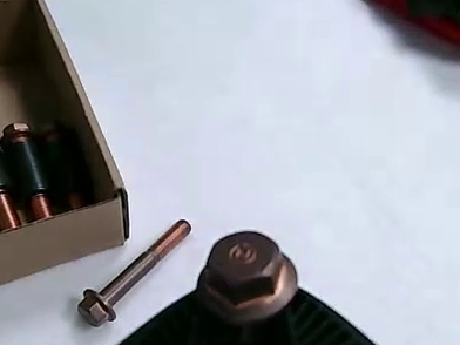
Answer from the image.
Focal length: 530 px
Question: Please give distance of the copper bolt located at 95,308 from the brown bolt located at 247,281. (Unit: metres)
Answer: Roughly 0.17 metres

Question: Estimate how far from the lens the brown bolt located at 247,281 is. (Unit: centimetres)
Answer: Roughly 12 centimetres

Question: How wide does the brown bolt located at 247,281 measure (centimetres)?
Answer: Roughly 2 centimetres

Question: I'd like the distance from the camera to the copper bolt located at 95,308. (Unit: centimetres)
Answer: Roughly 26 centimetres

